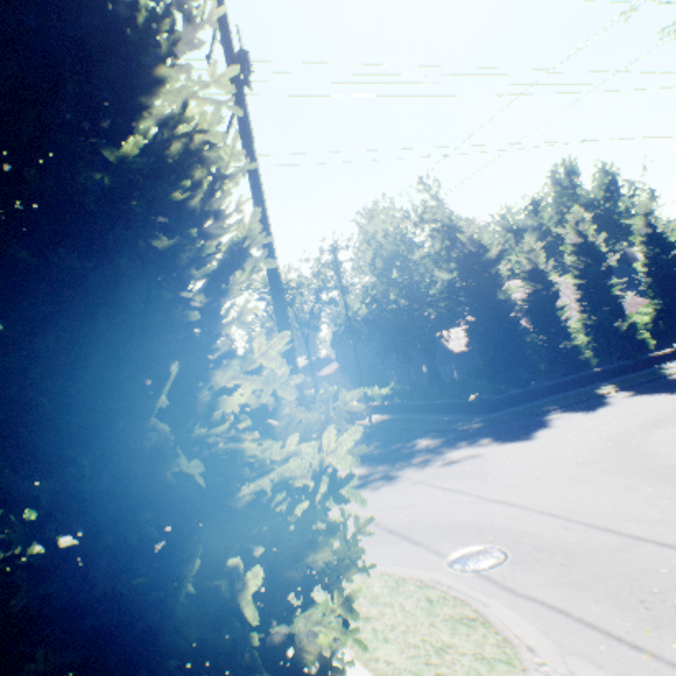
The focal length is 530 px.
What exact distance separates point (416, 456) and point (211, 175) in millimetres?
16923

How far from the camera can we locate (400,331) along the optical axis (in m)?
34.5

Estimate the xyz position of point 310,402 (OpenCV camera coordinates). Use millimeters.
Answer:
(-2985, 6700, 57531)

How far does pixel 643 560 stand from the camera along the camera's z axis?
345 inches

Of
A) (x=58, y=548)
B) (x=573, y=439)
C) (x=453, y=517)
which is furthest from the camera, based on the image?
(x=573, y=439)

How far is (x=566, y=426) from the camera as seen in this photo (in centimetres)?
2045

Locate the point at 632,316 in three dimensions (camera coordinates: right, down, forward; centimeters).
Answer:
(1902, -149, 3398)

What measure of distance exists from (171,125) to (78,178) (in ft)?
3.79

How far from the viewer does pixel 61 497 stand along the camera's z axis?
13.7 feet

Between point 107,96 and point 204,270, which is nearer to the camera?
point 204,270

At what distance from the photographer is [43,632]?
174 inches

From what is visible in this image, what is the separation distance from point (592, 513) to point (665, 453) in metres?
4.66

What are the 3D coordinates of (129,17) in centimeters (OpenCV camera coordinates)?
(-210, -324, 505)

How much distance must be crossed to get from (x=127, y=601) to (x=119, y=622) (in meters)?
0.16

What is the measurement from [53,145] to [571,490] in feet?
41.7

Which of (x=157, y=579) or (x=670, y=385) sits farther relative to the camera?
(x=670, y=385)

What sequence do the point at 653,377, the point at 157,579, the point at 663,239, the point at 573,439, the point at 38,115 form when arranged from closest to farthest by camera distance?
the point at 157,579
the point at 38,115
the point at 573,439
the point at 653,377
the point at 663,239

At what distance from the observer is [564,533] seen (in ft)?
34.4

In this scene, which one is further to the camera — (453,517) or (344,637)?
(453,517)

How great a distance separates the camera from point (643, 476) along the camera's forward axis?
503 inches

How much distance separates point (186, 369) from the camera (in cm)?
475

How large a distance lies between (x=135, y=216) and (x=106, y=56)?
66.2 inches

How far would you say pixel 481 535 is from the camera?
11.3 m
